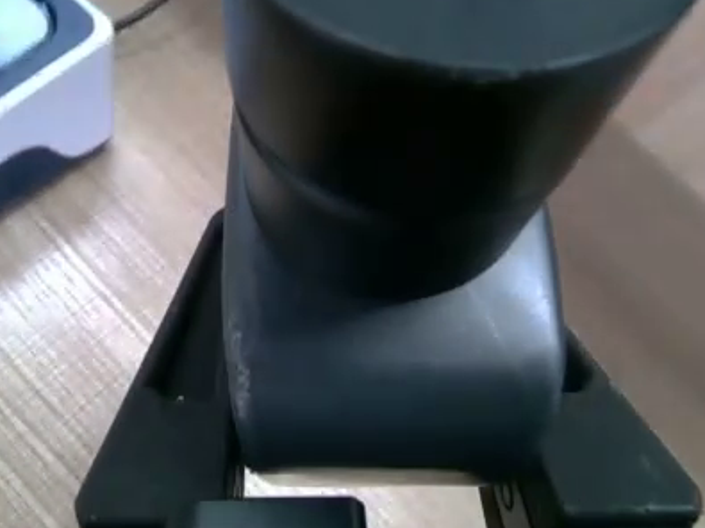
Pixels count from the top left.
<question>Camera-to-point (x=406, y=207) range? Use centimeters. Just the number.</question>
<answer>5.4</answer>
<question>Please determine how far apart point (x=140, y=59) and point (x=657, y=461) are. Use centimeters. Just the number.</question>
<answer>27.8</answer>
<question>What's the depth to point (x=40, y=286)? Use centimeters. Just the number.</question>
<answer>22.1</answer>
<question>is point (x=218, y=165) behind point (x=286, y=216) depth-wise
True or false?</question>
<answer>True</answer>
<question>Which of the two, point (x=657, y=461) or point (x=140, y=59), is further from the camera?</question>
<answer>point (x=140, y=59)</answer>
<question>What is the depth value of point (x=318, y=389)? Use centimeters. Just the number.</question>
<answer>7.0</answer>
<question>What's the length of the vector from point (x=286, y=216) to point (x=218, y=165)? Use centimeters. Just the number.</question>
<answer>22.1</answer>
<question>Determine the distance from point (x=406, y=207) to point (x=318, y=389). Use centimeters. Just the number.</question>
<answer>2.7</answer>
